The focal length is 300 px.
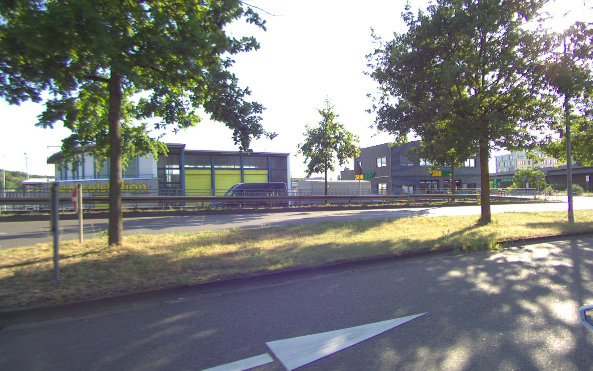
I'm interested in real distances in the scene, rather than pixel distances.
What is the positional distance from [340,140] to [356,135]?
119 cm

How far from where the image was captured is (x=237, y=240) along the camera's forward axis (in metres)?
7.74

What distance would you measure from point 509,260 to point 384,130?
21.5 ft

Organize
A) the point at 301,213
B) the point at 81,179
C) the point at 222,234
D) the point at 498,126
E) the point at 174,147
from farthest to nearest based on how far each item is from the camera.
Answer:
the point at 174,147, the point at 81,179, the point at 301,213, the point at 498,126, the point at 222,234

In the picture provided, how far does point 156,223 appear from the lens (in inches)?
439

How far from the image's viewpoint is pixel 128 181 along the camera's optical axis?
2537 centimetres

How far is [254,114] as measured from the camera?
644 cm

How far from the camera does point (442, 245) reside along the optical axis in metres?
6.88

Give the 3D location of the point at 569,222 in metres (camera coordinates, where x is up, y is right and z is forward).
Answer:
(-1.22, 10.00, 11.23)

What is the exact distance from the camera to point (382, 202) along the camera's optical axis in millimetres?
22739

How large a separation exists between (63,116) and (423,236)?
8.17m

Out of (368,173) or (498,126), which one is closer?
(498,126)

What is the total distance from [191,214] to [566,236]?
46.4 ft

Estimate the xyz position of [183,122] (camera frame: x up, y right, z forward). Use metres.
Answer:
(1.56, -2.85, 7.54)

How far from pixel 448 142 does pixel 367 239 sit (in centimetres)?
427

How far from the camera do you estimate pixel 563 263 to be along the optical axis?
606 centimetres

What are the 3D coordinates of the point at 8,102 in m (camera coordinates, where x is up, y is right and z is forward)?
(1.56, -5.55, 5.81)

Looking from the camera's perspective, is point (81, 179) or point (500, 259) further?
point (81, 179)

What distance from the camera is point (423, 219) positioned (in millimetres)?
12256

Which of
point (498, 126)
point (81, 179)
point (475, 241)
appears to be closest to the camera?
point (475, 241)

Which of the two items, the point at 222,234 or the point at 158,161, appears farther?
the point at 158,161

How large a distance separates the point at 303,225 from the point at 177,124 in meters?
4.81

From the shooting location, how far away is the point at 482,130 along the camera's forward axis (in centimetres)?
982
